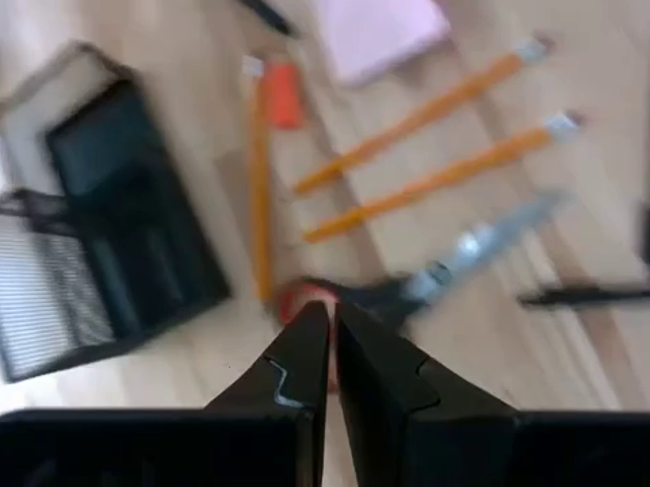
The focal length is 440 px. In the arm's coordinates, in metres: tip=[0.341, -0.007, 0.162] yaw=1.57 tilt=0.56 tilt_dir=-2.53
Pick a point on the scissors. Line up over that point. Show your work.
Scissors: at (393, 298)
Where the gripper would land: (409, 304)
Error right in the picture: about -0.010 m
Error up in the picture: about 0.004 m
Picture right, in the arm's axes = (cos(yaw), sin(yaw)) = (cos(1.57), sin(1.57)) = (0.001, 1.000)
Picture up, in the arm's axes = (-sin(yaw), cos(yaw)) = (-1.000, 0.001)
Move = error right * picture right + error up * picture up = -0.010 * (0.001, 1.000) + 0.004 * (-1.000, 0.001) = (-0.004, -0.010) m
New position = tip + move = (0.341, -0.007) + (-0.004, -0.010) = (0.337, -0.017) m
Length of the move = sqrt((-0.004)^2 + (-0.010)^2) = 0.011 m
Lined up before the move (within 0.02 m)? 0.011 < 0.02, so yes
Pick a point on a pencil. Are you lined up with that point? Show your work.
Pencil: at (561, 126)
Where the gripper would land: (409, 304)
Error right in the picture: about 0.087 m
Error up in the picture: about 0.100 m
Picture right, in the arm's axes = (cos(yaw), sin(yaw)) = (cos(1.57), sin(1.57)) = (0.001, 1.000)
Picture up, in the arm's axes = (-sin(yaw), cos(yaw)) = (-1.000, 0.001)
Move = error right * picture right + error up * picture up = 0.087 * (0.001, 1.000) + 0.100 * (-1.000, 0.001) = (-0.100, 0.087) m
New position = tip + move = (0.341, -0.007) + (-0.100, 0.087) = (0.241, 0.080) m
Length of the move = sqrt((-0.100)^2 + 0.087^2) = 0.133 m
Lined up (within 0.02 m)? 0.133 >= 0.02, so no
